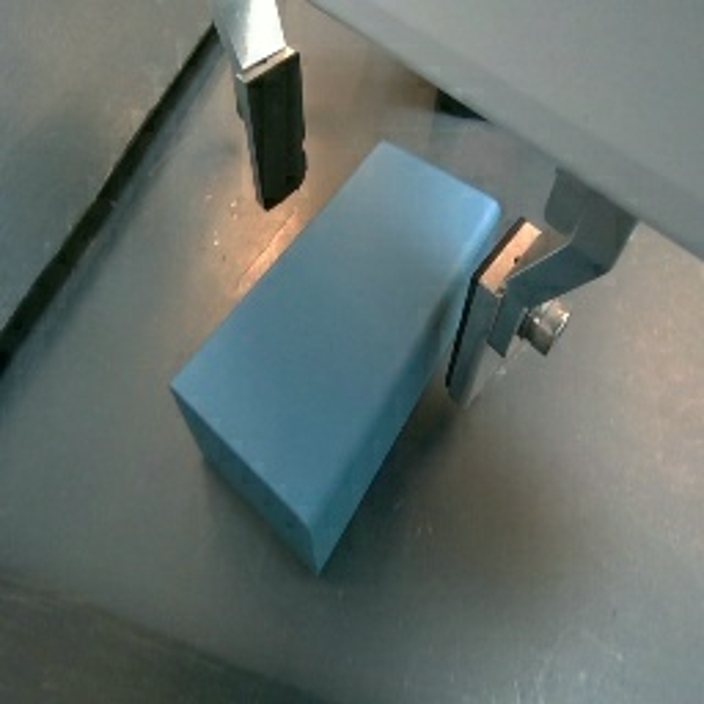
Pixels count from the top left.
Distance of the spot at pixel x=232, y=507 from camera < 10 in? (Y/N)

Y

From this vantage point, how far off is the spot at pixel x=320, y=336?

That's 0.118 m.

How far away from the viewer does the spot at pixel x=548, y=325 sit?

Somewhere near 0.106 m.

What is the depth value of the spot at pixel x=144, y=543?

0.124 m or so.

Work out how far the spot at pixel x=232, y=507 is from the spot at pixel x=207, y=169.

0.130 m

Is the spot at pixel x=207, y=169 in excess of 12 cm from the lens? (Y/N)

Y

